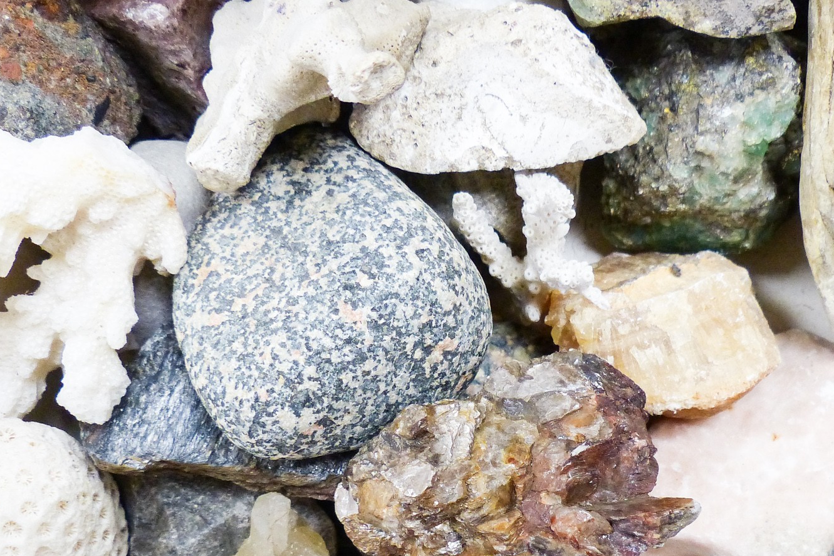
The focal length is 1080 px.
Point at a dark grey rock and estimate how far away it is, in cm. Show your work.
Position in the image: (324, 302)
Endpoints: (271, 456), (373, 161)
Size in the image = √((373 - 271)² + (456 - 161)²) = 312 px
Real size ≈ 7.9 cm
Distance = focal length × real size / size in the image = 1080 × 7.9 / 312 = 27.3 cm
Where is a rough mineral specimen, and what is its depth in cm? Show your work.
Position in the image: (517, 496)
Endpoints: (343, 524), (656, 472)
Size in the image = √((656 - 343)² + (524 - 472)²) = 317 px
Real size ≈ 7.9 cm
Distance = focal length × real size / size in the image = 1080 × 7.9 / 317 = 26.9 cm
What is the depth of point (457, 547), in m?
0.271
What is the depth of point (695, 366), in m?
0.304
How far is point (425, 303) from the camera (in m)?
0.271
